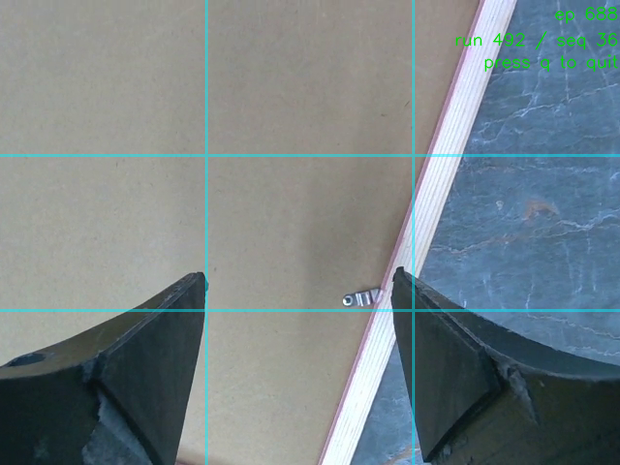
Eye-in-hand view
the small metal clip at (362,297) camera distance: 24.7 cm
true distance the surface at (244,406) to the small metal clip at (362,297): 9.9 cm
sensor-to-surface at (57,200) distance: 24.5 cm
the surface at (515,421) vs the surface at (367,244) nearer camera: the surface at (515,421)
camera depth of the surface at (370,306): 24.7 cm
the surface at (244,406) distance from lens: 25.5 cm
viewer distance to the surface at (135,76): 23.7 cm
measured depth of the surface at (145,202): 24.4 cm
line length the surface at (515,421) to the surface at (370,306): 18.5 cm
